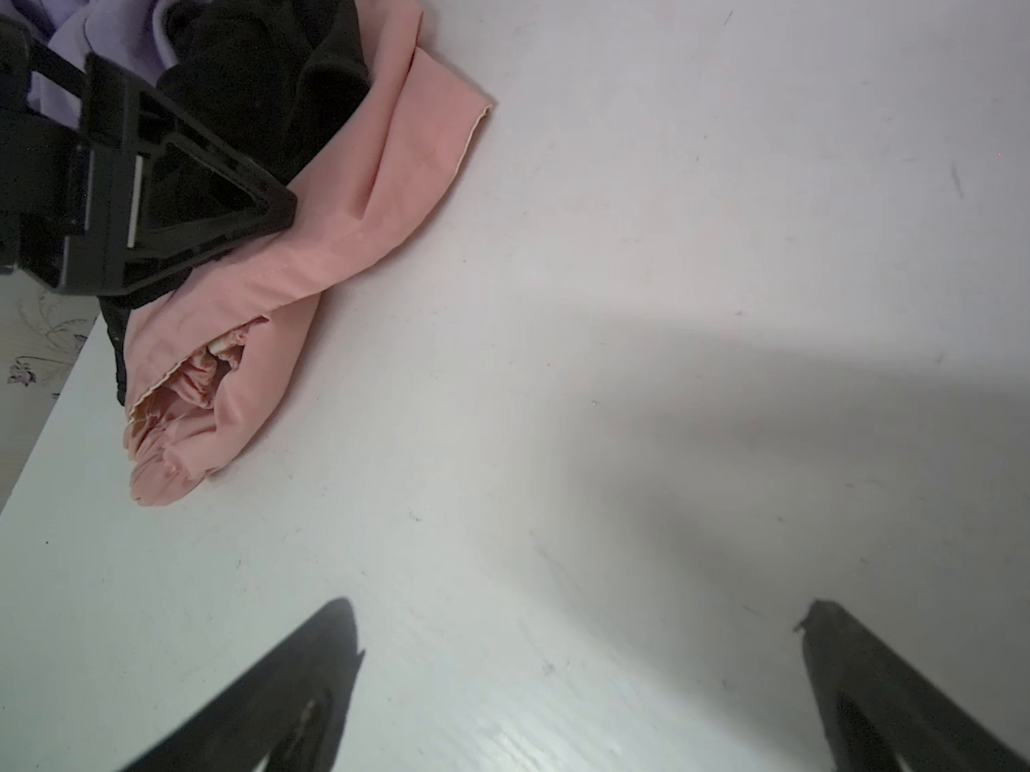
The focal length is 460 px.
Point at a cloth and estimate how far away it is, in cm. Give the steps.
Position in the image: (213, 345)
Edges: (136, 499), (416, 45)
Size in the image = √((416 - 136)² + (499 - 45)²) = 533 px
True size ≈ 26.3 cm
Depth = focal length · true size / size in the image = 460 · 26.3 / 533 = 22.7 cm
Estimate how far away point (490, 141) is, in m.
0.229
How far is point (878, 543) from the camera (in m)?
0.114
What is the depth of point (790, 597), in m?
0.119
